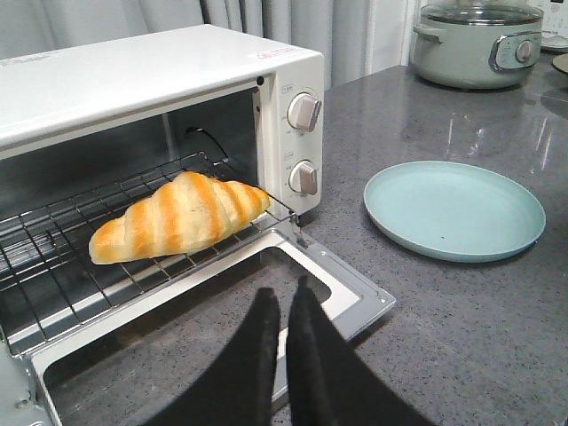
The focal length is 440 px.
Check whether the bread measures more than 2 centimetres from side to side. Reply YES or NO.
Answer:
YES.
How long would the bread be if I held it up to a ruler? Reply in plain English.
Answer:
Along its longest axis, the bread measures 13.5 centimetres.
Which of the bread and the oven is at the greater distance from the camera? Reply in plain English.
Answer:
Between the bread and the oven, the more distant from the lens is the bread.
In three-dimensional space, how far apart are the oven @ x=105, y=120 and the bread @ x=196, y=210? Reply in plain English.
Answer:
Measured point to point, the oven @ x=105, y=120 and the bread @ x=196, y=210 are 9.6 centimetres apart.
